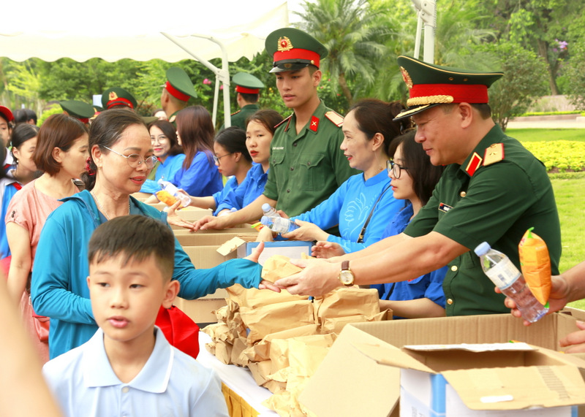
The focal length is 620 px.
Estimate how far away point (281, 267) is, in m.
2.486
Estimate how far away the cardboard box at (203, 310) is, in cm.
354.9
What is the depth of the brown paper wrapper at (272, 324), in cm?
248.0
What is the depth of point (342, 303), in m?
2.414
